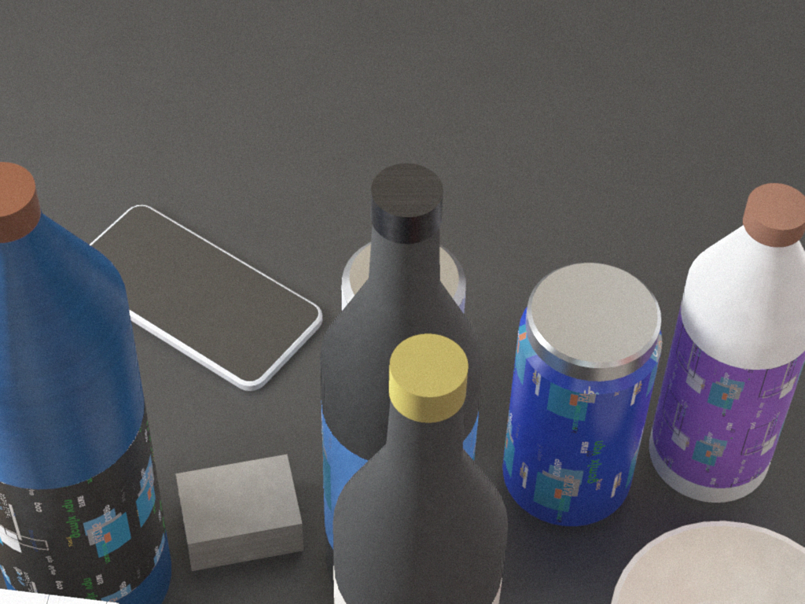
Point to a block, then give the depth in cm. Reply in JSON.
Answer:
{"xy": [240, 512], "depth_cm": 94.1}

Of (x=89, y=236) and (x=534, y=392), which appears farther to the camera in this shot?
(x=89, y=236)

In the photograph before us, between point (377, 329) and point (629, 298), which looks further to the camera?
point (629, 298)

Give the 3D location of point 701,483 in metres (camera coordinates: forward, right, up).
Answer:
(0.972, 0.167, -0.101)

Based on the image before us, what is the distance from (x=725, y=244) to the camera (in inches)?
34.28

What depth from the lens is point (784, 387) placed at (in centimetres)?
90.7

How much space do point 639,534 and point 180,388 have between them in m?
0.279

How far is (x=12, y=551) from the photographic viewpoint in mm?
857

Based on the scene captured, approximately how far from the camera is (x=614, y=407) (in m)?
0.880

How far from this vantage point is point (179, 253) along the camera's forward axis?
1.079m

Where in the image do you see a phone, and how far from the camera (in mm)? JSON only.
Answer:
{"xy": [206, 299], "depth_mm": 1057}

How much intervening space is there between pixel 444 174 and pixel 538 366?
28.8cm

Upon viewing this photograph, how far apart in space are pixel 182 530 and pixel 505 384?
0.209 meters

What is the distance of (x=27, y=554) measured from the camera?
850 millimetres

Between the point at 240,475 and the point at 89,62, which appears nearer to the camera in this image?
the point at 240,475

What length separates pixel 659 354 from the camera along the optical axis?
883 millimetres

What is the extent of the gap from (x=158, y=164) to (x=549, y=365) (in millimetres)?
374

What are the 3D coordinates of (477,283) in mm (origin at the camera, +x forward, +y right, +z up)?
(1080, 46, 11)

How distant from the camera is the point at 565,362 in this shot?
85.8 centimetres
